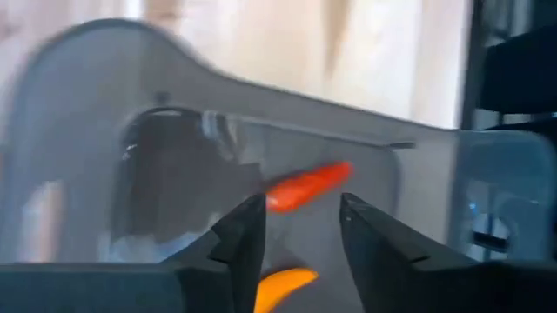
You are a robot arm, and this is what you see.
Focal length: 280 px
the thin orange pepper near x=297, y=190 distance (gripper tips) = 5.3 cm
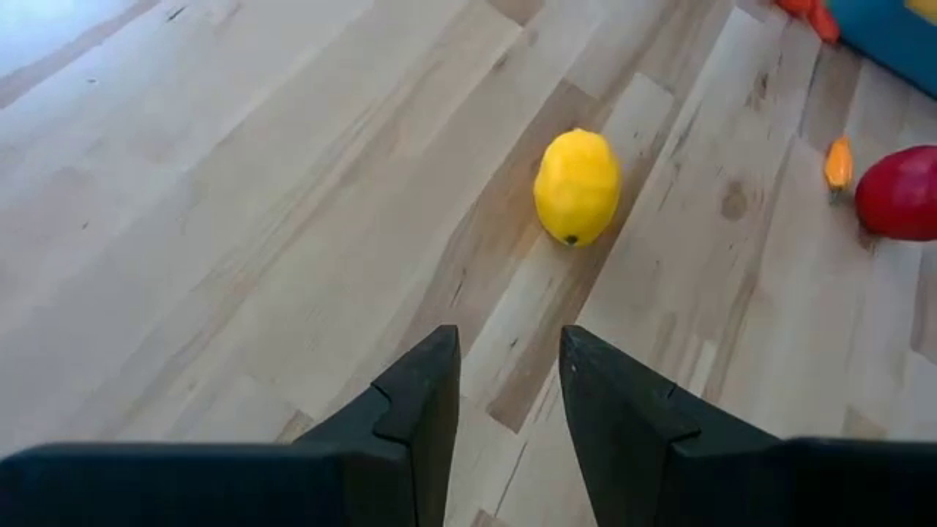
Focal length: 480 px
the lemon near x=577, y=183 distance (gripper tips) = 16.3 cm
